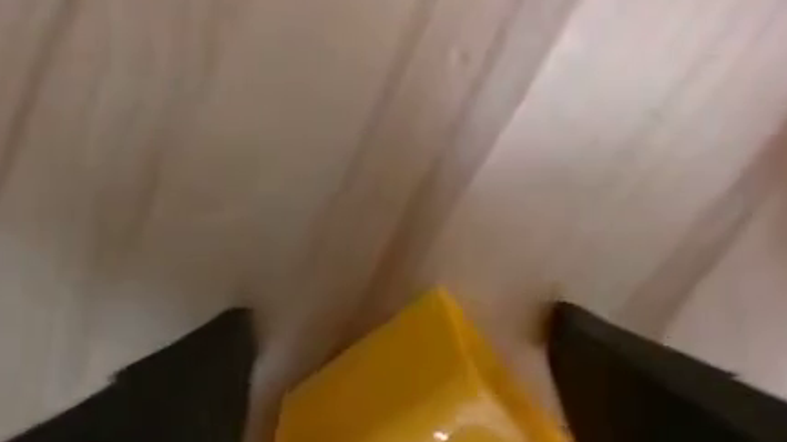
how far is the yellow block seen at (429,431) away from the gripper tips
Approx. 0.030 metres
